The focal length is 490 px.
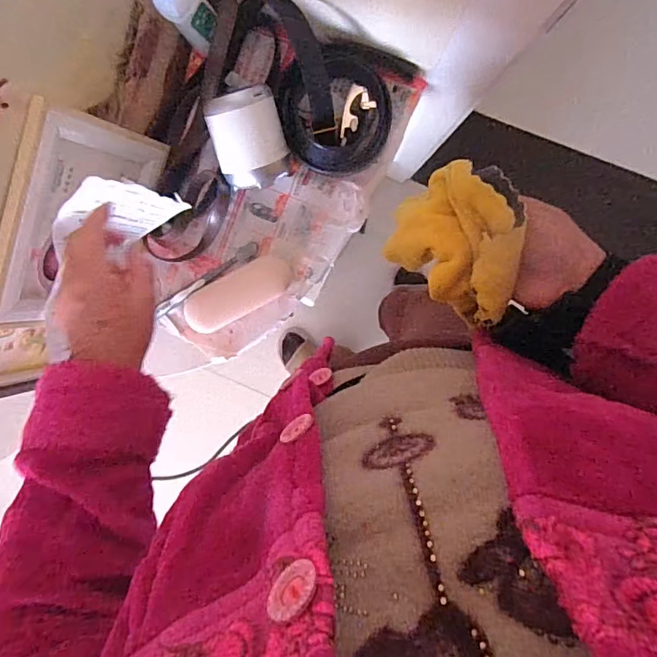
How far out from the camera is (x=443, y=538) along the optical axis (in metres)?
0.206

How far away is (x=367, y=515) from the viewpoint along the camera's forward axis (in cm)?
22.3

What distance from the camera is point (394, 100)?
20.56 inches

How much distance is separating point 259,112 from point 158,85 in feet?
0.457

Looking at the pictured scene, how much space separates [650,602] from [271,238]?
1.519ft

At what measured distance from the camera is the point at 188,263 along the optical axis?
565 mm

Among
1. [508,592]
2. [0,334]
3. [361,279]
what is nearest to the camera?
[508,592]

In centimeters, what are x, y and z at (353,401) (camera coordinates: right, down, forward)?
(1.5, 4.7, 33.6)

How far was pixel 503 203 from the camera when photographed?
380mm

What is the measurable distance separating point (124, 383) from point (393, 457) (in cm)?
22.6

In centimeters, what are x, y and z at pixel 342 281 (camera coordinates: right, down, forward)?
(3.0, -13.3, 128.9)

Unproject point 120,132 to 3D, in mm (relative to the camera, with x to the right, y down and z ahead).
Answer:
(-216, -205, 472)

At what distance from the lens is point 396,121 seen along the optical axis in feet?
1.725

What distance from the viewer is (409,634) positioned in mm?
185

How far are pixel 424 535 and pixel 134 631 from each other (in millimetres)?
127

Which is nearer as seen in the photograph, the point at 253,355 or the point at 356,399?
the point at 356,399

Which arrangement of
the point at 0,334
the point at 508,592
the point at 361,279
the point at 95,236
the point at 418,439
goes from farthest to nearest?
1. the point at 361,279
2. the point at 0,334
3. the point at 95,236
4. the point at 418,439
5. the point at 508,592

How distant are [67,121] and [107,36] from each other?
0.093m

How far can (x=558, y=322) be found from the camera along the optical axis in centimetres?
41.6

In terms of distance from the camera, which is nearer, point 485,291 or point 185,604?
point 185,604

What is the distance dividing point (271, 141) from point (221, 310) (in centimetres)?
19.6

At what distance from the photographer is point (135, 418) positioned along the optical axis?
1.211 ft

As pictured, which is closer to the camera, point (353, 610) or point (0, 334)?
point (353, 610)
